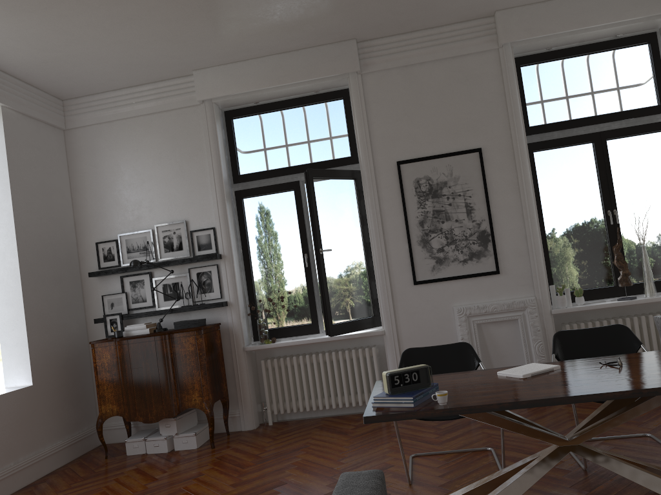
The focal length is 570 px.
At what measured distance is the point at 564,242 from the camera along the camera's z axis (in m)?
6.08

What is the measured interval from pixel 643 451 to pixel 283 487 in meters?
2.60

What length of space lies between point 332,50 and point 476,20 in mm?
1516

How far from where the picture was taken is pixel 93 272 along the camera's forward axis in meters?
6.39

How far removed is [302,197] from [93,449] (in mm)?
3635

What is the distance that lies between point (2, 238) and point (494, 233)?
4922mm

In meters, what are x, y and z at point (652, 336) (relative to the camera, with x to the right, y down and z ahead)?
(3.26, 0.77, 5.78)

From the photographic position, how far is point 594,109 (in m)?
6.07

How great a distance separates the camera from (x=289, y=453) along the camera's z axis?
5165 millimetres

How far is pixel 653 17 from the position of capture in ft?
18.8

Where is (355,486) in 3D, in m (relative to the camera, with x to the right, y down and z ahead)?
(0.10, 0.91, 2.30)

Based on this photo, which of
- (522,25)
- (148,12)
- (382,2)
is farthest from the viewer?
(522,25)

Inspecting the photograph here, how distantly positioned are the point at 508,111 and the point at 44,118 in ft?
16.3

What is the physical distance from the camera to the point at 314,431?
5816mm

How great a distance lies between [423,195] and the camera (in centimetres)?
602

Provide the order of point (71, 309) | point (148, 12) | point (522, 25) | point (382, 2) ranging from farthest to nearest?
point (71, 309) > point (522, 25) > point (382, 2) > point (148, 12)

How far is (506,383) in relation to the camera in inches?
132

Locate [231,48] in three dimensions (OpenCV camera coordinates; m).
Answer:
(-1.01, -2.17, 5.85)

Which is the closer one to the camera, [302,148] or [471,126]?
[471,126]

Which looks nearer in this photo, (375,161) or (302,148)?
(375,161)

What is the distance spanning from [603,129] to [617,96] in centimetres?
38

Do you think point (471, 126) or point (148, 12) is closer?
point (148, 12)

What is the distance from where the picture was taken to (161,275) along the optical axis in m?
6.45
